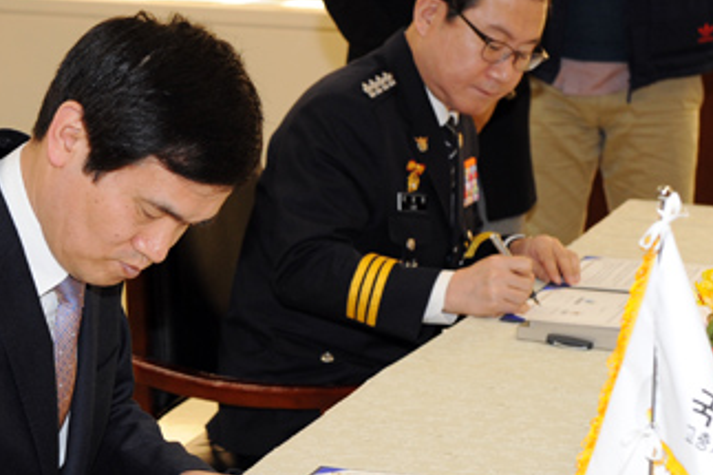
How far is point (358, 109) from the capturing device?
9.23 ft

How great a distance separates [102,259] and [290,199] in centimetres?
107

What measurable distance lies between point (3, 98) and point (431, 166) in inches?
193

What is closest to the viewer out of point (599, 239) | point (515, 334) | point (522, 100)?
point (515, 334)

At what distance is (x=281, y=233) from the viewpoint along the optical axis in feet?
8.97

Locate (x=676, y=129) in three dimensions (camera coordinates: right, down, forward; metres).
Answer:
(0.81, -0.27, 4.25)

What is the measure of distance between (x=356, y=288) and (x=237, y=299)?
27cm

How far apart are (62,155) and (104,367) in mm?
398

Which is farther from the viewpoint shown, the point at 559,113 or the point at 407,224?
the point at 559,113

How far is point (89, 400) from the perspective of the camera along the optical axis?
1857mm

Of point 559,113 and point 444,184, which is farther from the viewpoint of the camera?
point 559,113

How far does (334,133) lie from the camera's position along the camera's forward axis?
9.16 feet

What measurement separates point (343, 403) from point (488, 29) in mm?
833

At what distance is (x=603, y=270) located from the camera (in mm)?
2913

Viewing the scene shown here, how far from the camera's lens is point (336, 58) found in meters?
6.95

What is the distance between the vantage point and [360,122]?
281 cm

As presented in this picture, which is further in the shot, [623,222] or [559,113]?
[559,113]

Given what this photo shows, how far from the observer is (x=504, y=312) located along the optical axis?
2622 mm

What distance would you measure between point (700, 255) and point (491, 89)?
51 cm

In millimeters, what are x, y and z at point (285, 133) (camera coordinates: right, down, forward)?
(-117, -172, 2813)

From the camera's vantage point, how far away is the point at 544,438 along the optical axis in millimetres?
2043

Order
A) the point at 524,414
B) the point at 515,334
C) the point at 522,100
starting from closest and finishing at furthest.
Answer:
the point at 524,414 → the point at 515,334 → the point at 522,100

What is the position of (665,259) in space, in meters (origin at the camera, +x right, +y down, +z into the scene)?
(0.24, 0.02, 1.30)
